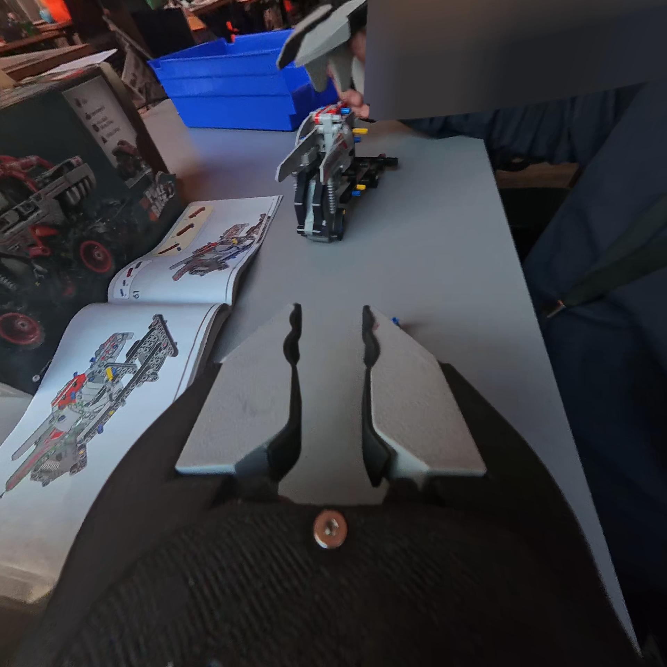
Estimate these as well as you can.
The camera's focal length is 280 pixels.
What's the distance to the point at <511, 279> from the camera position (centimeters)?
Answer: 23.0
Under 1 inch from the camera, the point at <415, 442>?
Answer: No
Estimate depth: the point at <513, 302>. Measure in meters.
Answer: 0.216
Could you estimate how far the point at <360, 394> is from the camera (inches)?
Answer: 7.4
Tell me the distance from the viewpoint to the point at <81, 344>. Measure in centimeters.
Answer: 22.2
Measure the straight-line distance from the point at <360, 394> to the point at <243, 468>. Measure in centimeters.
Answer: 12.9
